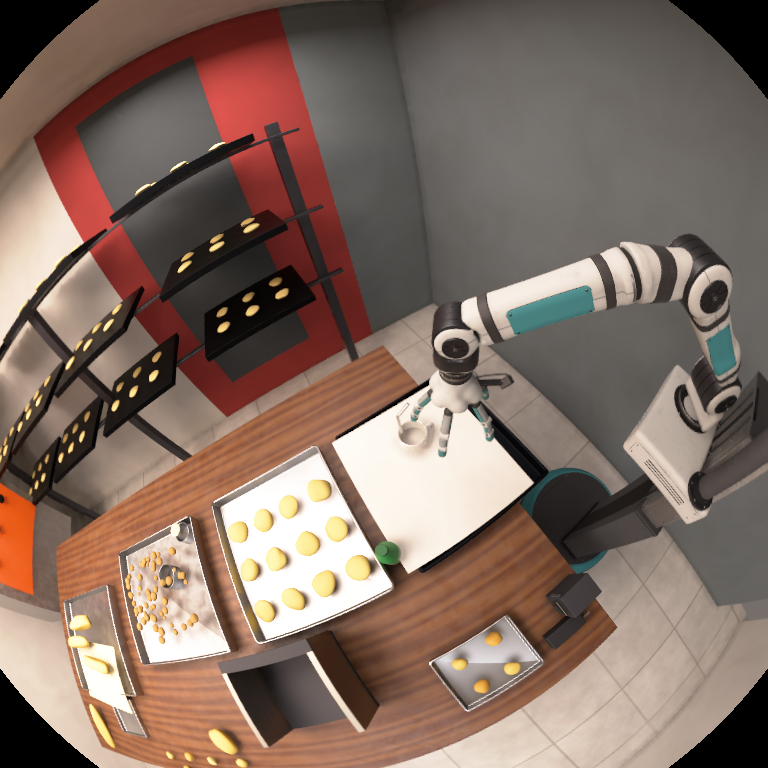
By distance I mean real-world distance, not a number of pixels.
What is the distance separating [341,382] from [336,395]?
0.07 m

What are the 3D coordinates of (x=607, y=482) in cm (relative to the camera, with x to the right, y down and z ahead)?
(143.2, 63.1, 138.1)

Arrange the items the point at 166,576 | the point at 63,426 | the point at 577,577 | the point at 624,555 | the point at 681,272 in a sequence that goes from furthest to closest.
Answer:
the point at 63,426, the point at 624,555, the point at 166,576, the point at 577,577, the point at 681,272

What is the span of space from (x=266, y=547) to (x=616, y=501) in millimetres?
1356

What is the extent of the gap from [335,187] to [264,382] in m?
1.61

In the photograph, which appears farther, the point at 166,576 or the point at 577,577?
the point at 166,576

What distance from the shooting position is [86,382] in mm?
1057

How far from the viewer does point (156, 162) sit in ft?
2.83

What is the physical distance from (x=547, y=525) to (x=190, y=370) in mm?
2488

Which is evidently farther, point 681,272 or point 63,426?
point 63,426

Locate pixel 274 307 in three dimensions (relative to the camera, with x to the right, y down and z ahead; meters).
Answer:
(-0.559, -0.390, 1.363)

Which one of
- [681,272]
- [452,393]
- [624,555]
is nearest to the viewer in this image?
[681,272]

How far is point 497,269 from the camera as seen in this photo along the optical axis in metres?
1.65

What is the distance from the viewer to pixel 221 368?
196.5 centimetres

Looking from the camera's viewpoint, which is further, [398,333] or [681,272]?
[398,333]

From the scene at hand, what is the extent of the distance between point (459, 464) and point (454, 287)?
1.75 meters

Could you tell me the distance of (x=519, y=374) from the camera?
2017 millimetres

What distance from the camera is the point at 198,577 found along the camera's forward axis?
758mm

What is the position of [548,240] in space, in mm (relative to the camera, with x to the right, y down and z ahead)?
(835, -728, 1171)

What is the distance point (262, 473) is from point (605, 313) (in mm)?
1695

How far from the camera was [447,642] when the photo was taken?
0.57 meters

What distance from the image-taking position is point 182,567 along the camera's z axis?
0.78 m

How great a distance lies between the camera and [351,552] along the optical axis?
0.78 m
